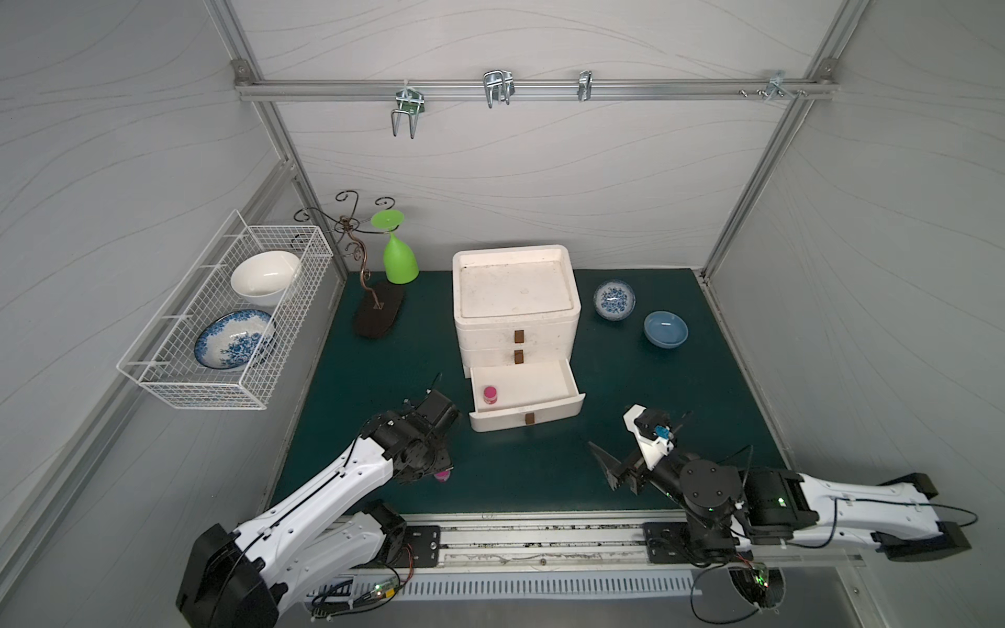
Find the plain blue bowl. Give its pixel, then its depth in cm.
(667, 329), 107.6 cm
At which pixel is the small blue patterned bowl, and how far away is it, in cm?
(615, 300), 114.3 cm
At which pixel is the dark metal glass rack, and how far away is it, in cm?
(372, 318), 110.1 cm
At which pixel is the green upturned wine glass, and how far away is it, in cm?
(400, 266), 94.5 cm
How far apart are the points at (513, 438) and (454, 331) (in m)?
0.296
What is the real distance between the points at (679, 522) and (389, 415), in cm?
62.1
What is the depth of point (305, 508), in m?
0.453
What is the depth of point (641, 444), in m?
0.554
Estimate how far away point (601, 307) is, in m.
1.140
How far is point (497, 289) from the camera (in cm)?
87.5
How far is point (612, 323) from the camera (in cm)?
111.7
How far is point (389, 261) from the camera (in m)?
0.937
